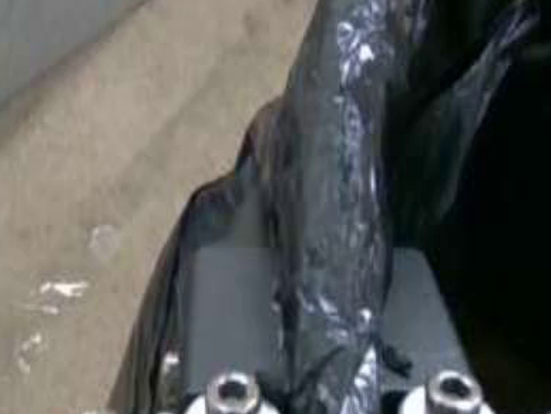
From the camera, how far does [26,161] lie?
0.775m

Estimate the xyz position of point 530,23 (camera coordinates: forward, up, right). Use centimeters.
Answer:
(16.4, 3.1, 5.8)

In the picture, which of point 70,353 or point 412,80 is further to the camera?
point 70,353

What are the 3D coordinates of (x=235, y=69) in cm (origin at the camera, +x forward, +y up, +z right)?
(105.0, 15.5, -6.1)

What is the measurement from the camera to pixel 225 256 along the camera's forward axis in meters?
0.123

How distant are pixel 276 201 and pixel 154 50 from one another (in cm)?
90.5

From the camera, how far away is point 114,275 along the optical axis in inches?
28.72

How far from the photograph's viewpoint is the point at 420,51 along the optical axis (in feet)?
0.468

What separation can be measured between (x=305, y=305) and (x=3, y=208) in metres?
0.685

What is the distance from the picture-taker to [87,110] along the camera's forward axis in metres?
0.868

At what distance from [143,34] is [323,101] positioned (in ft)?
3.051

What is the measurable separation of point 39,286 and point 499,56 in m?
0.602

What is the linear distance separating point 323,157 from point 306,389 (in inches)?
1.20

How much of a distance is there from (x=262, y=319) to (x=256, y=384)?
16 millimetres

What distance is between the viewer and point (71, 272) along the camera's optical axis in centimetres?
71.0

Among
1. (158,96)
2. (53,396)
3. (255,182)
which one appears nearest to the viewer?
(255,182)

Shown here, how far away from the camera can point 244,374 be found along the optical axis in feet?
0.337

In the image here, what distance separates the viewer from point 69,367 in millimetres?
642

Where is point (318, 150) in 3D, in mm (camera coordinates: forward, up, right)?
(117, 7, 7)

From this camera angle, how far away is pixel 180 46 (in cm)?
102.9

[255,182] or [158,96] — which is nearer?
[255,182]

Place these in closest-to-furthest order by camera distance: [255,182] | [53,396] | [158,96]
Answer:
[255,182], [53,396], [158,96]
